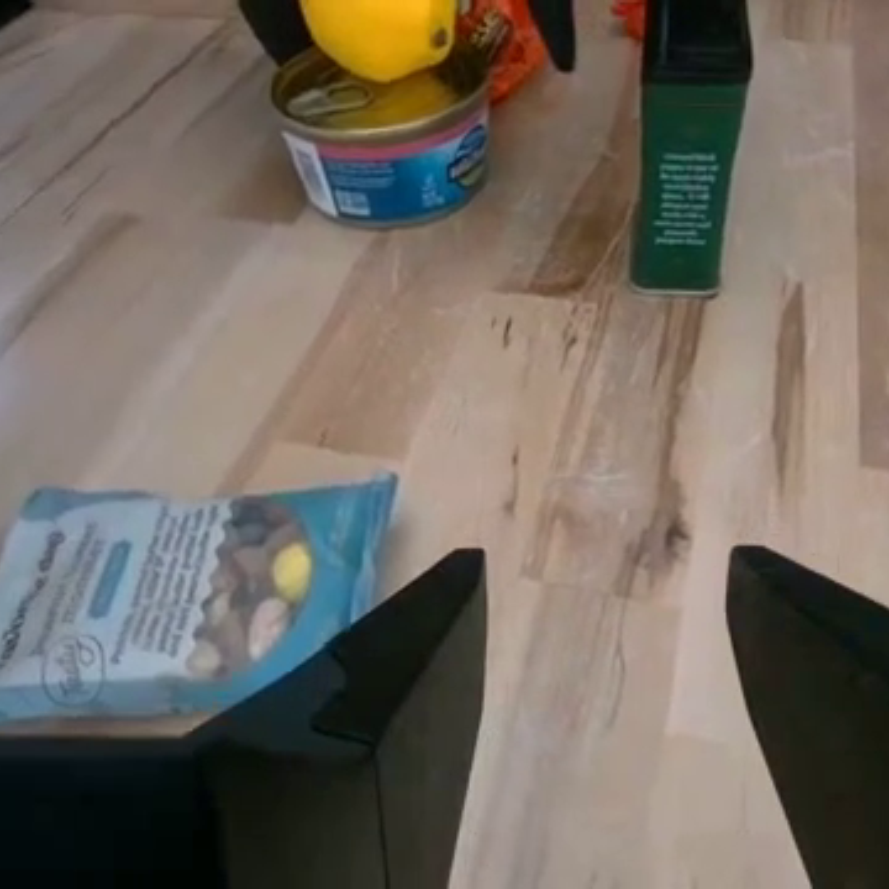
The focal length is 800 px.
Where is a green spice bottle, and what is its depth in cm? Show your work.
Pixel: (682, 45)
Opposite edges: (642, 144), (733, 149)
Size in pixels = √((733 − 642)² + (149 − 144)²) = 91 px
Real size ≈ 2.8 cm
Distance from the camera = focal length × real size / size in pixels = 800 × 2.8 / 91 = 24.6 cm
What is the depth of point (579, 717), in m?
0.190
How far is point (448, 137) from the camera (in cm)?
30.2
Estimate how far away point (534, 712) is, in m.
0.191
